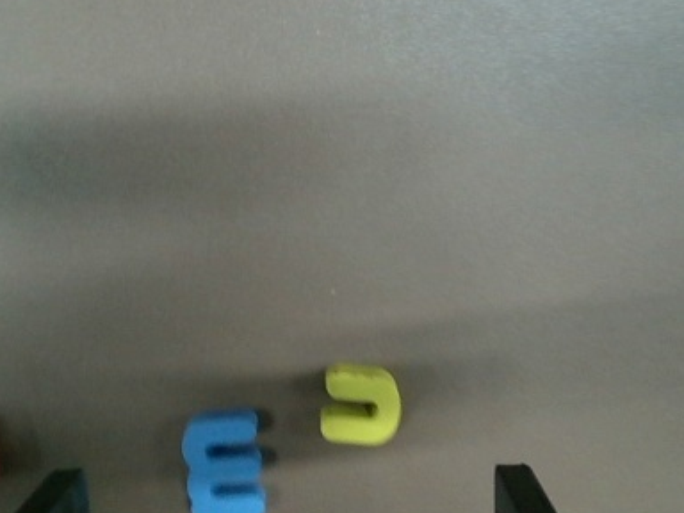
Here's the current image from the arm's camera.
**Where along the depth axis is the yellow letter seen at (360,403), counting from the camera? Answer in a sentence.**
In camera coordinates, the yellow letter seen at (360,403) has a depth of 0.227 m.

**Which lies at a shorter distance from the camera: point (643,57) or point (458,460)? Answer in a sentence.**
The nearer to the camera, of point (643,57) and point (458,460), is point (643,57).

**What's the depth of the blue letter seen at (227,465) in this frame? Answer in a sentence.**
The estimated depth of the blue letter seen at (227,465) from the camera is 0.221 m.

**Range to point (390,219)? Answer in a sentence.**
The camera sees point (390,219) at a depth of 0.211 m.

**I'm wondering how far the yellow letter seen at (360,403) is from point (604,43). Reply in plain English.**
Straight-line distance, point (604,43) to the yellow letter seen at (360,403): 0.134 m.

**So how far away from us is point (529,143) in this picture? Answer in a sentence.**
The distance from the camera to point (529,143) is 0.206 m.

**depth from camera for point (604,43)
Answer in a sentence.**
Measured from the camera, point (604,43) is 0.199 m away.

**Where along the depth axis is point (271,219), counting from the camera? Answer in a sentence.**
Measured from the camera, point (271,219) is 0.210 m away.

